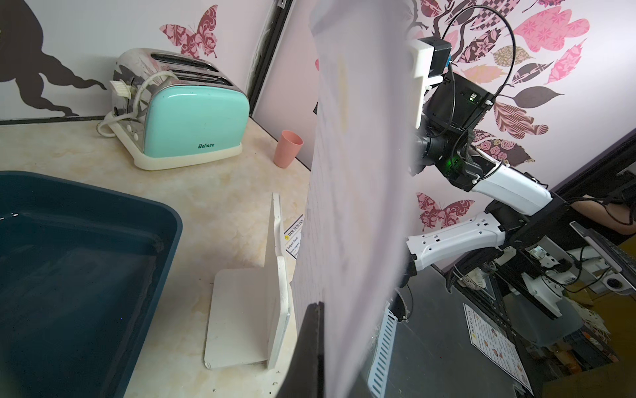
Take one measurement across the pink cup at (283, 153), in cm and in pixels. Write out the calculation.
Actual span ≈ 12.0 cm
Edges: (278, 166), (294, 133)
Apparent span = √((294 - 278)² + (166 - 133)²) = 37 px
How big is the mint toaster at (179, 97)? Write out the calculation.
Actual span ≈ 25.3 cm
Edges: (166, 168), (188, 57)
Apparent span = √((188 - 166)² + (168 - 57)²) = 113 px
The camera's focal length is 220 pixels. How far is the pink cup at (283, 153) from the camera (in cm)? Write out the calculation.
Distance = focal length × actual span / apparent span = 220 × 12.0 / 37 = 71.4 cm
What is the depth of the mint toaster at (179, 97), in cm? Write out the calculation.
Distance = focal length × actual span / apparent span = 220 × 25.3 / 113 = 49.3 cm
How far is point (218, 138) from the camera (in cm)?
57.9
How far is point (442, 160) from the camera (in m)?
0.349
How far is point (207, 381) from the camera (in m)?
0.312
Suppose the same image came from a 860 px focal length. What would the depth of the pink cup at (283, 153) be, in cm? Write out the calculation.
Distance = focal length × actual span / apparent span = 860 × 12.0 / 37 = 278.9 cm
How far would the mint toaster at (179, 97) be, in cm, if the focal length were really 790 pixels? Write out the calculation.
Distance = focal length × actual span / apparent span = 790 × 25.3 / 113 = 176.9 cm
